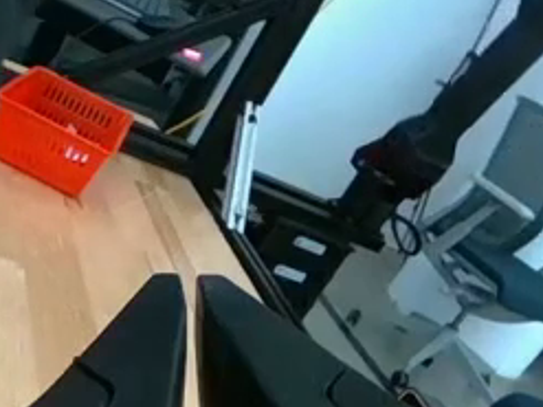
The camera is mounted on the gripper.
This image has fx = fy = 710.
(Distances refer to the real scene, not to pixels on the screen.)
- distance point (36, 148) to point (176, 201): 0.20 meters.
- point (176, 201) depth (from camera): 0.76 meters.
- farther target (point (348, 249), point (377, 58)): Point (377, 58).
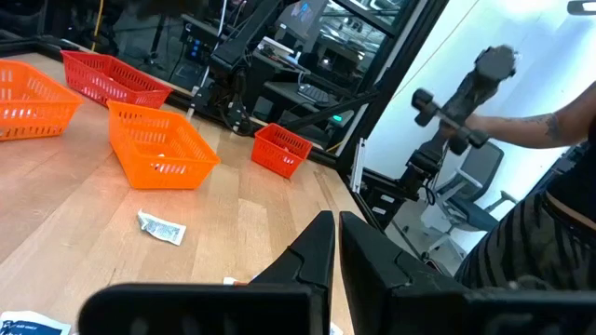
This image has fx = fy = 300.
- distance point (255, 31) to point (264, 261): 0.53 meters.
- point (43, 156) depth (from camera): 0.36 meters.
- farther target (point (106, 80), point (255, 31)): Point (255, 31).
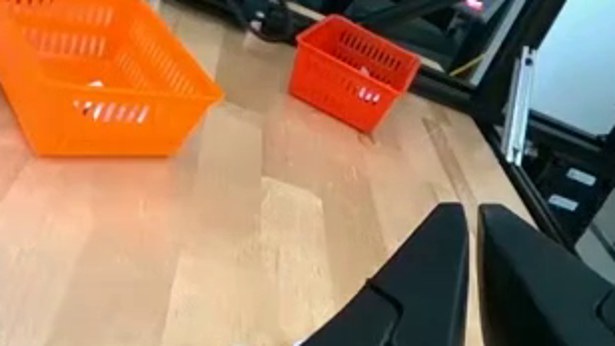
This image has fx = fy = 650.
- distance point (308, 293) to point (190, 335): 0.09 meters.
- point (108, 237) depth (from camera): 0.37 meters.
- farther target (point (308, 293), point (312, 343)): Point (308, 293).
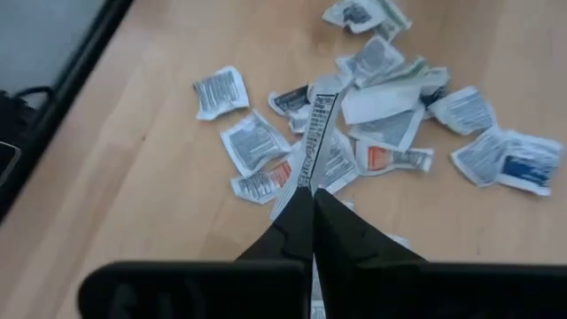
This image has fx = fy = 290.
- distance point (135, 258) to point (391, 103): 0.25 meters.
- point (472, 98) depth (from camera): 0.24 meters.
- farther target (point (173, 24), point (179, 224)): Point (173, 24).
